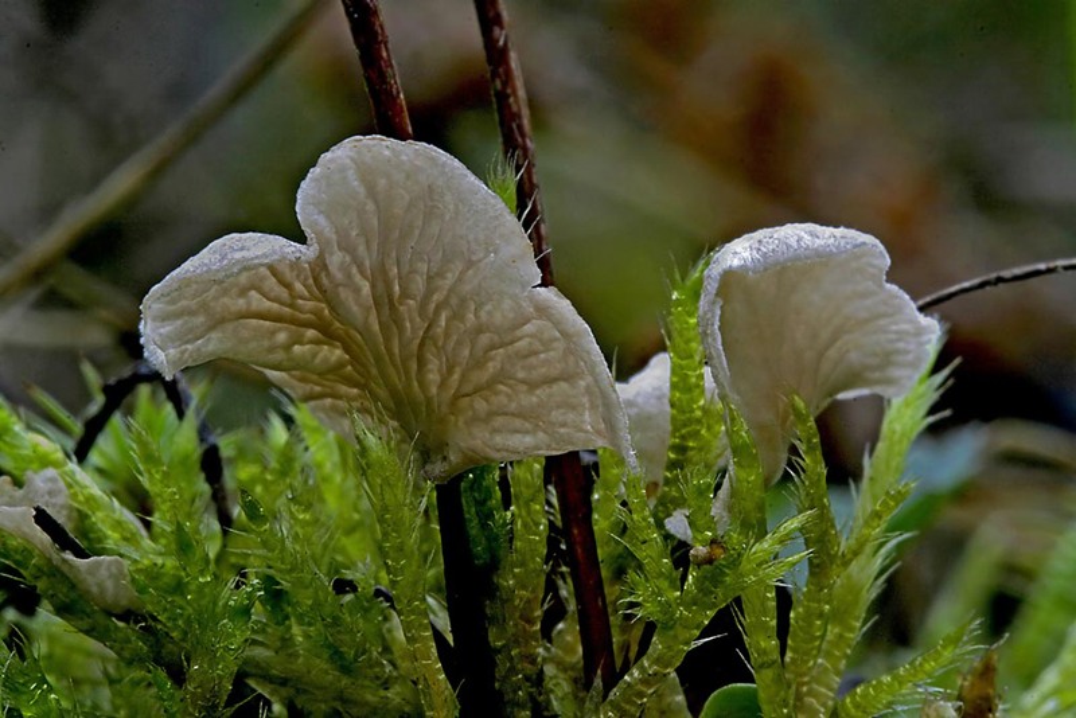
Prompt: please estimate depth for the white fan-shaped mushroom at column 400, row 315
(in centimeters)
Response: It's about 5.4 centimeters away.

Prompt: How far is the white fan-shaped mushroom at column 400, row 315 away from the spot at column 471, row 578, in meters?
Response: My estimate is 0.010 meters.

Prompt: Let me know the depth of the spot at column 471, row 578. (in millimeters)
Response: Its depth is about 58 millimeters.

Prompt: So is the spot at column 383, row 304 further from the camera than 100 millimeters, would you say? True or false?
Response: False.

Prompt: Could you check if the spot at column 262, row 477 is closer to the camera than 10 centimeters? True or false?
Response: True.

